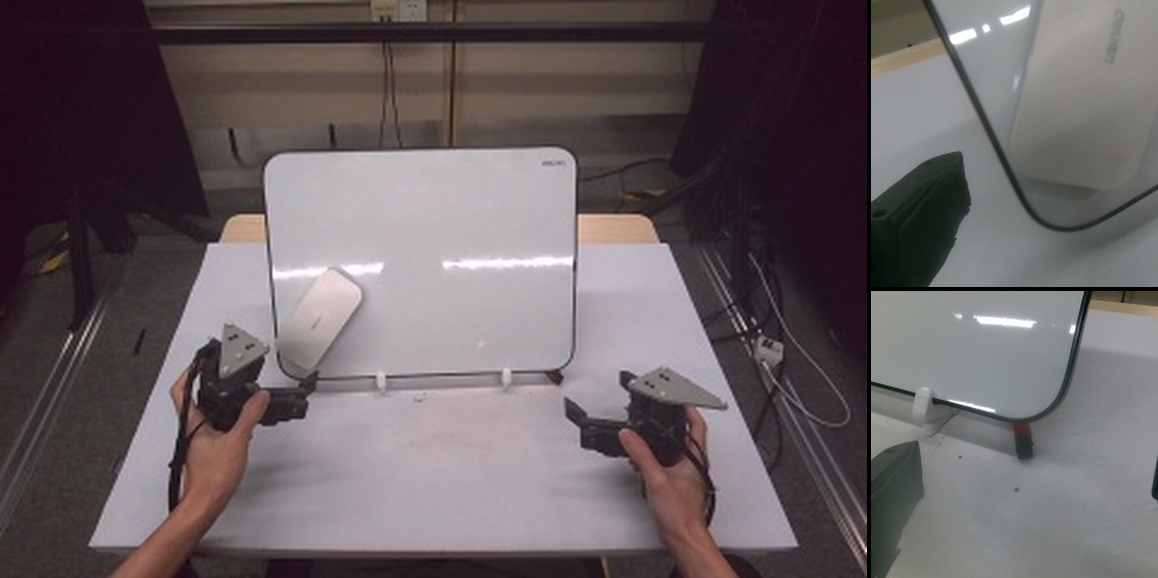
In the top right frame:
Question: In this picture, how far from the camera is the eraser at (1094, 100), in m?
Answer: 0.138 m from the camera.

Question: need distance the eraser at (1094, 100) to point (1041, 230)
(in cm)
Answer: Looks like 9.5 cm.

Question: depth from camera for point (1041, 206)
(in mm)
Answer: 144 mm or so.

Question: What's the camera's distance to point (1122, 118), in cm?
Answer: Around 14.1 cm.

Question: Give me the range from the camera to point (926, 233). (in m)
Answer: Depth: 0.073 m.

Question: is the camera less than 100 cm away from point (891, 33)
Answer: No

